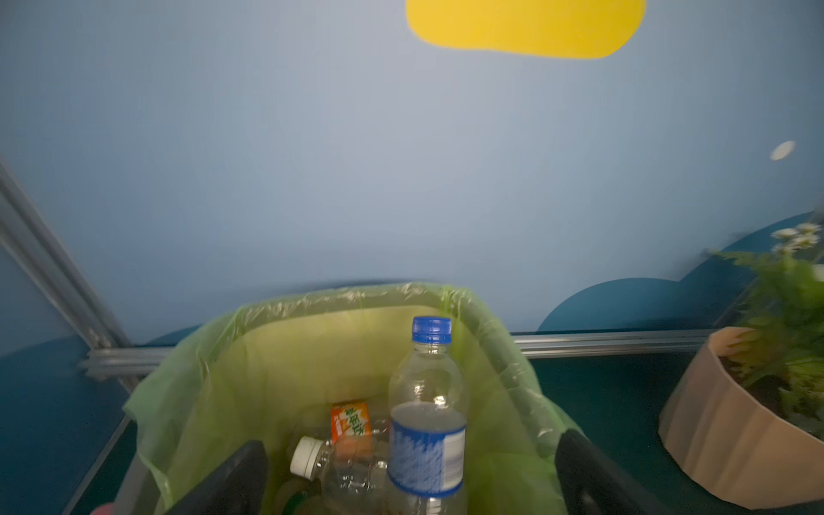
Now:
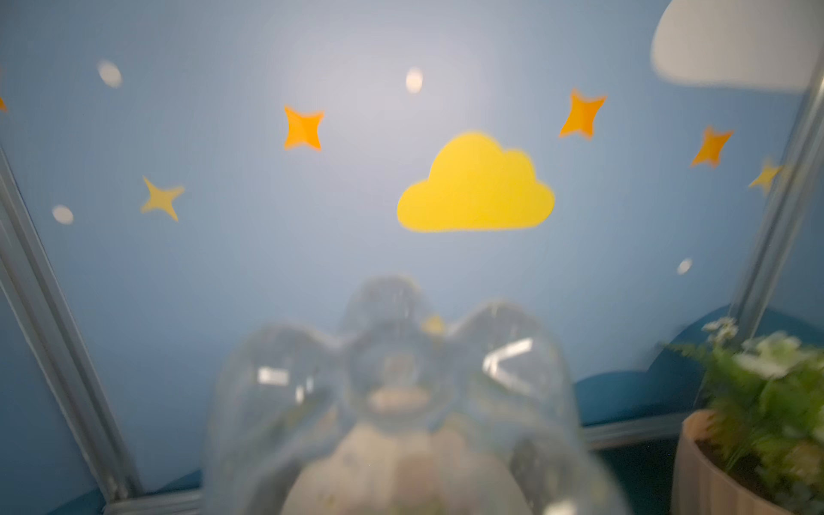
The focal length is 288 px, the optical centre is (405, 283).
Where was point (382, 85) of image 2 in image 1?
out of view
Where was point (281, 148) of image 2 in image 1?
out of view
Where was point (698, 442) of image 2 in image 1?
[719, 357]
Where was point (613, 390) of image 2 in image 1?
[633, 298]
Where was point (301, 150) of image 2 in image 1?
out of view
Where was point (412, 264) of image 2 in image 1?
[419, 105]
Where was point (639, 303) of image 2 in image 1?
[702, 196]
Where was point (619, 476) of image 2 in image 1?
[614, 381]
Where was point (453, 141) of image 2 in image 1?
out of view
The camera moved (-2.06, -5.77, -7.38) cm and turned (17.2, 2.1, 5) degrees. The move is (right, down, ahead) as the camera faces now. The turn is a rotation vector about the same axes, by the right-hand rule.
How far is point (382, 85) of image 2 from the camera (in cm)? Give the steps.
Match in image 1: out of view, so can't triangulate
Depth ≈ 35.8 cm
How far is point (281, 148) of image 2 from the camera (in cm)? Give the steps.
Match in image 1: out of view, so can't triangulate
Depth ≈ 36.4 cm
